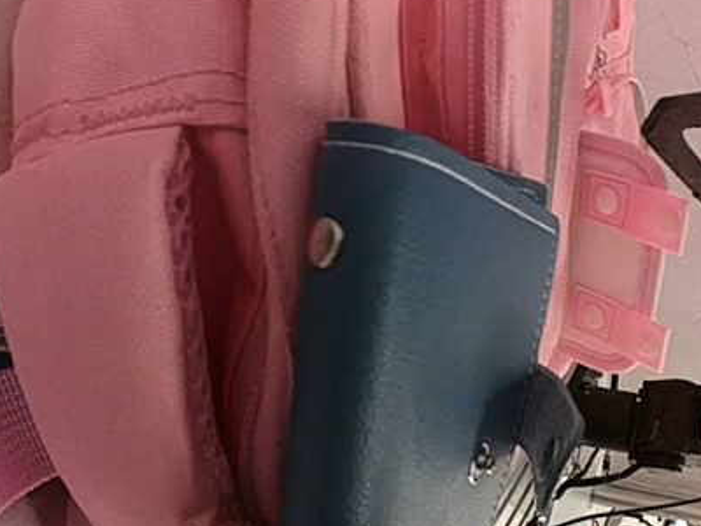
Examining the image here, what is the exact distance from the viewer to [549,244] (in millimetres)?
114

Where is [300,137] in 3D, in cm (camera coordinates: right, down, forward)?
(-0.7, -1.7, 7.9)

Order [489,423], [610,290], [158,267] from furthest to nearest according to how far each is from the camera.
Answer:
[610,290], [489,423], [158,267]

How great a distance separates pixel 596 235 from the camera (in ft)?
0.861

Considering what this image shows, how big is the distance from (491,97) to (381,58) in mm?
32

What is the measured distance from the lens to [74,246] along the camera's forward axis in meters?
0.081

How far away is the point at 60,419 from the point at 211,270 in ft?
0.113

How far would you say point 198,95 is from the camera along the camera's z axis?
8.0cm

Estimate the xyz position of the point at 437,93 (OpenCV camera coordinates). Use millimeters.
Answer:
(17, -34, 117)

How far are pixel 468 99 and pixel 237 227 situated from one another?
0.060 m

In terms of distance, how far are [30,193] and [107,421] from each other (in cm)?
3.7

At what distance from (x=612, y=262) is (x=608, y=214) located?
0.023 metres

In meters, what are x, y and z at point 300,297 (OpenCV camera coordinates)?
(-0.007, 0.004, 0.078)

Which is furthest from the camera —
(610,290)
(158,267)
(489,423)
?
(610,290)

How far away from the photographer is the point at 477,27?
0.372 feet

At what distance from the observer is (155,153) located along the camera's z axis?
7.8 cm

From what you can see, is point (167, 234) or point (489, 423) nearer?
point (167, 234)

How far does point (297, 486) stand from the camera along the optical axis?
0.250ft

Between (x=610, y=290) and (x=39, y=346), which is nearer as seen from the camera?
(x=39, y=346)

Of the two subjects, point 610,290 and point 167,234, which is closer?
point 167,234

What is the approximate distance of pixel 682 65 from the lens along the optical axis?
55.0cm

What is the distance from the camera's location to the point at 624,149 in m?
0.243
